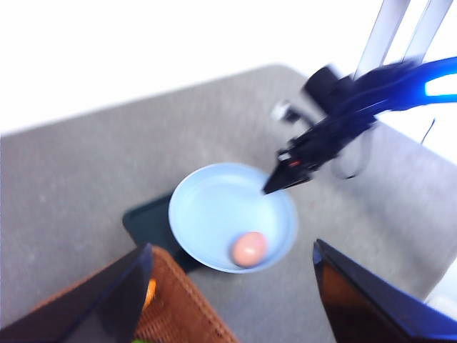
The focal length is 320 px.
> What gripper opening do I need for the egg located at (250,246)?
2.3 inches.
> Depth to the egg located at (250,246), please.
21.1 inches.
